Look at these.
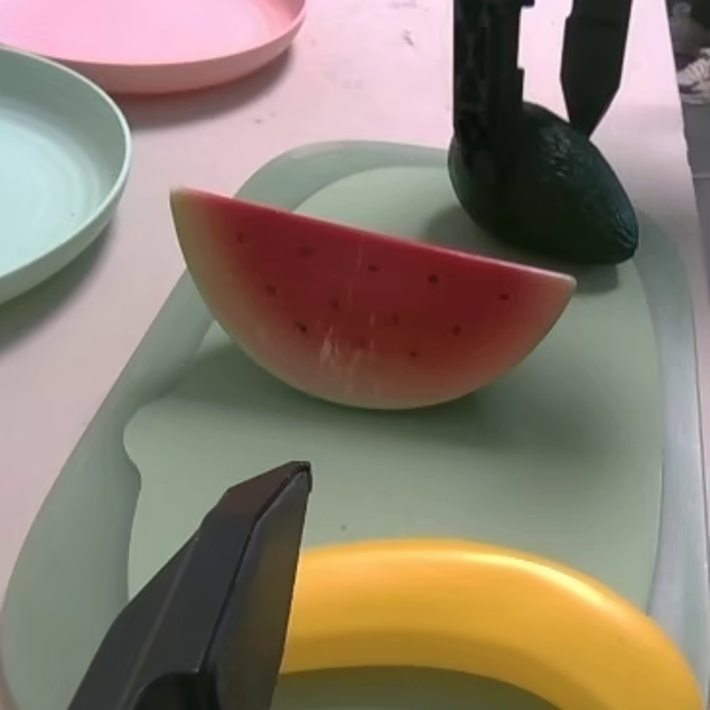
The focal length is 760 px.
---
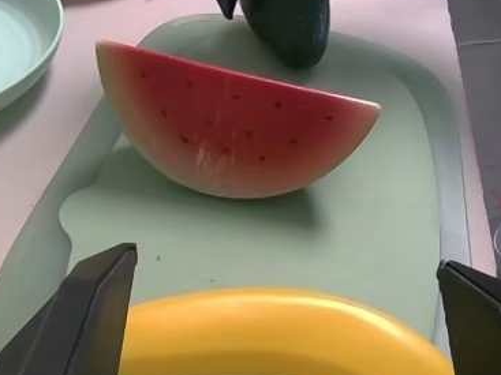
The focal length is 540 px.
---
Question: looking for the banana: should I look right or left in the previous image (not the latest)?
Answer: right

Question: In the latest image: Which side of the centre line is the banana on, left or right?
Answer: right

